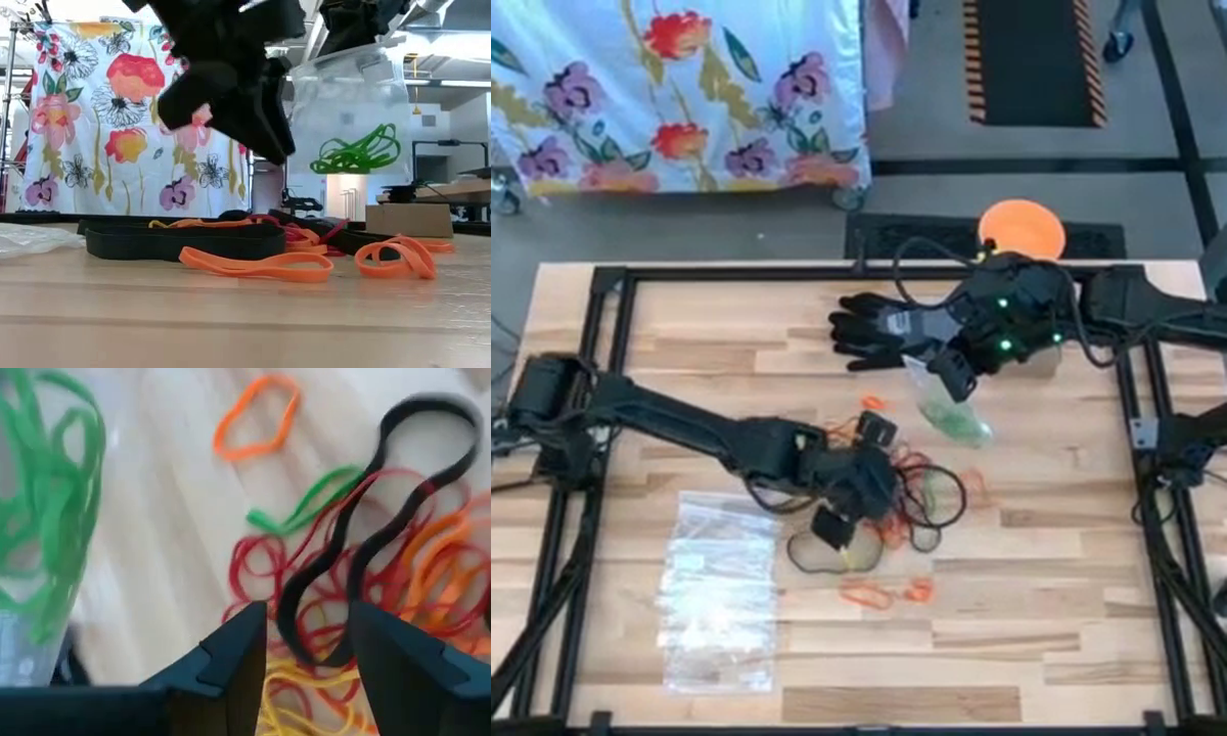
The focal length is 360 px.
Query: Looking from the camera, how much further away is the spot at pixel (x=125, y=464) than the spot at pixel (x=366, y=453)? (in cm)
Result: Roughly 10.5 cm.
Query: which one closer to camera, the spot at pixel (x=240, y=639) or the spot at pixel (x=229, y=560)?
Result: The spot at pixel (x=240, y=639).
Query: Estimate how far from the lens the spot at pixel (x=69, y=618) is. (in cm)
Result: Roughly 30.8 cm.
Query: Which one's nearer, the spot at pixel (x=143, y=546) or the spot at pixel (x=474, y=480)?
Result: The spot at pixel (x=474, y=480).
